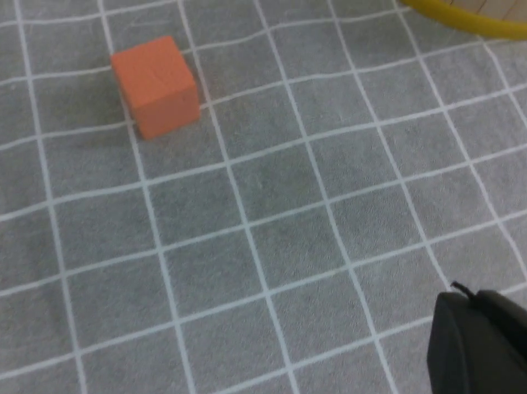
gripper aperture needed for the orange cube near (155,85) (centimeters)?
Approx. 3.8 cm.
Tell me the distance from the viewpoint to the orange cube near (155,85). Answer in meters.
Approx. 0.262 m.
